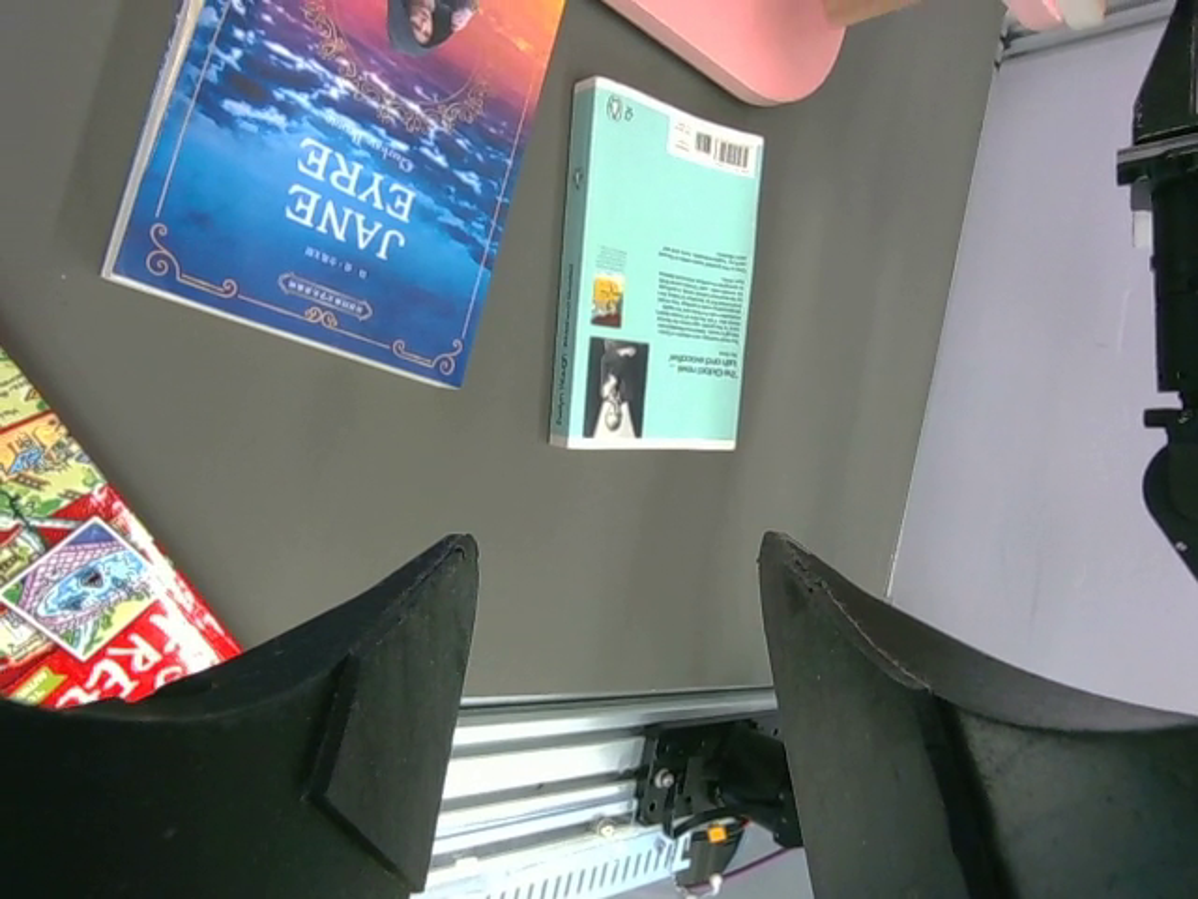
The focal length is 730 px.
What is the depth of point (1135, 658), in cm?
65.0
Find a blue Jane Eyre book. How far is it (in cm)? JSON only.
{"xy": [326, 163], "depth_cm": 29.0}
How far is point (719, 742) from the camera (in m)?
0.544
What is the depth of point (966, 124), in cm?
71.9
